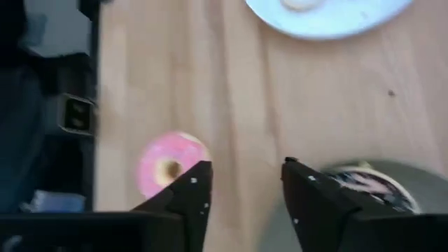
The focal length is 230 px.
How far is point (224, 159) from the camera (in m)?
0.251
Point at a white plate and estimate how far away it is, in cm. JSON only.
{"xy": [341, 18], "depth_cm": 23.6}
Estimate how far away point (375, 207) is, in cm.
5.9
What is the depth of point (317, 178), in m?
0.079
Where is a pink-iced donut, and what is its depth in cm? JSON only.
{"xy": [175, 152], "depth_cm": 23.5}
